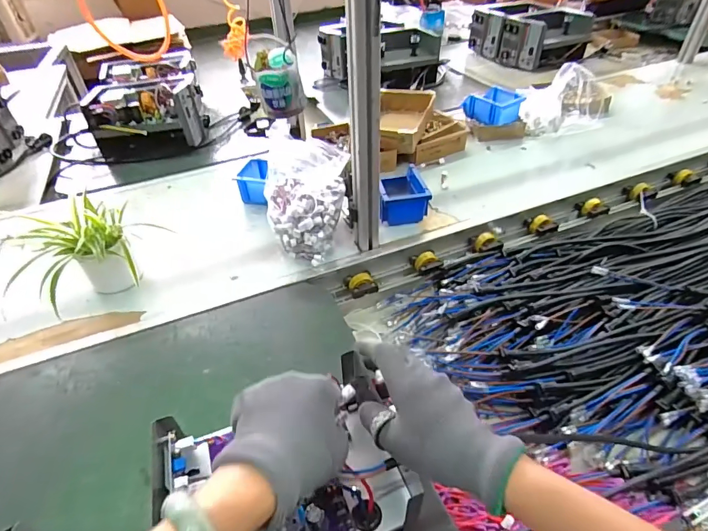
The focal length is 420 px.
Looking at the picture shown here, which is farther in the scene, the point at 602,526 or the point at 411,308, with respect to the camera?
the point at 411,308

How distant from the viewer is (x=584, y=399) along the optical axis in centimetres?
64.1

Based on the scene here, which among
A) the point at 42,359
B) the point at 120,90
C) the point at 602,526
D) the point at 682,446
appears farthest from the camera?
the point at 120,90

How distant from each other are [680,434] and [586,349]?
0.533 feet

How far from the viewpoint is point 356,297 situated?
819 millimetres

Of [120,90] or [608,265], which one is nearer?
[608,265]

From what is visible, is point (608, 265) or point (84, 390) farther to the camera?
point (608, 265)

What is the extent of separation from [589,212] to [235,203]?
0.829 meters

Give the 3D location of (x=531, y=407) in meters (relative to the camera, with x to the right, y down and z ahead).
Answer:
(0.273, 0.219, 0.653)

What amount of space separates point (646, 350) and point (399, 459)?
22.22 inches

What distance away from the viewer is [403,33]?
142.6 cm

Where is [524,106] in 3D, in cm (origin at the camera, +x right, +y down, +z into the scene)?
(49.9, -46.4, 123.8)

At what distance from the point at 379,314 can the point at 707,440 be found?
52.6cm

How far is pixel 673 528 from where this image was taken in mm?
516

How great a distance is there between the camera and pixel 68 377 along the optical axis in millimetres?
640

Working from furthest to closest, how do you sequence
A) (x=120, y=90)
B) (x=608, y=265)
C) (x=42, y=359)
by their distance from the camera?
(x=120, y=90) > (x=608, y=265) > (x=42, y=359)

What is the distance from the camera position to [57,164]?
1176mm

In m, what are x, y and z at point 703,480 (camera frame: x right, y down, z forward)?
(0.478, 0.295, 0.586)

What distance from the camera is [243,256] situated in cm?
83.8

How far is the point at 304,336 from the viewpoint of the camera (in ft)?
2.290

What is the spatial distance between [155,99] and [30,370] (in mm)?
816

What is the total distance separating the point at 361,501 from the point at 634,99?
1560mm

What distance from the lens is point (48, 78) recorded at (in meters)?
1.788
